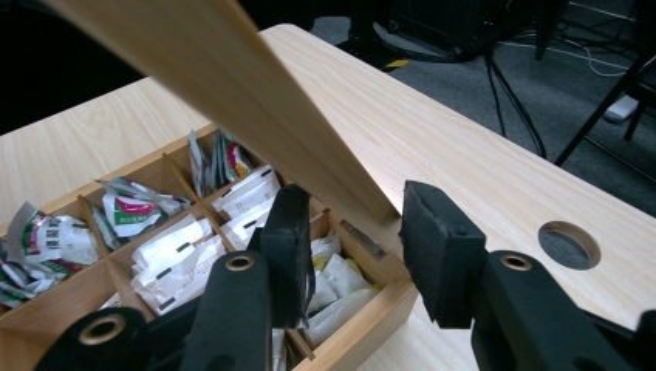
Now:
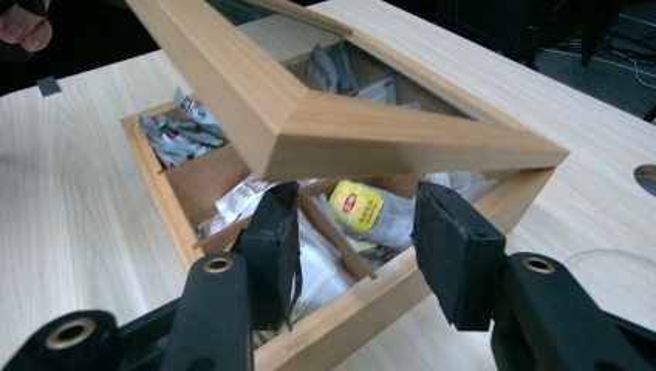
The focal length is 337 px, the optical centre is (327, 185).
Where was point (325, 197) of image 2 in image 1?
hidden
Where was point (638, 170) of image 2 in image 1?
[545, 227]
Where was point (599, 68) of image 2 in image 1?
[554, 59]
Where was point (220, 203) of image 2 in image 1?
hidden
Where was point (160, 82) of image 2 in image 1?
[56, 155]
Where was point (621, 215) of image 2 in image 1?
hidden
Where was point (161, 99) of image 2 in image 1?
[55, 177]
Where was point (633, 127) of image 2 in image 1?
[543, 174]
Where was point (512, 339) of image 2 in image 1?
on the gripper
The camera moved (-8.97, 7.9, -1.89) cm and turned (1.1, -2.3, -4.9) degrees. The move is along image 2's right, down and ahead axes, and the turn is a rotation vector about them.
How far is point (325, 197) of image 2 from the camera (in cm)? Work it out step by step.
Same point in image 1: hidden, so can't triangulate
Depth ≈ 21.8 cm
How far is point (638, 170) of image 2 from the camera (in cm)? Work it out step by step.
Same point in image 1: (545, 227)
Lens distortion: small
Corrected for the turn = (545, 227) rotated by (-1.1, 2.3, 4.9) degrees = (561, 254)
Shift in y = 254 - 170 = 84 px
Pixels from centre = 254 - 185 = 69 px
Depth = (focal length × move down - pixels from centre × move ahead) / shift = (337 × 7.9 - 69 × (-1.89)) / 84 = (2662.3 - (-130.41)) / 84 = 2792.71 / 84 = 33.2 cm
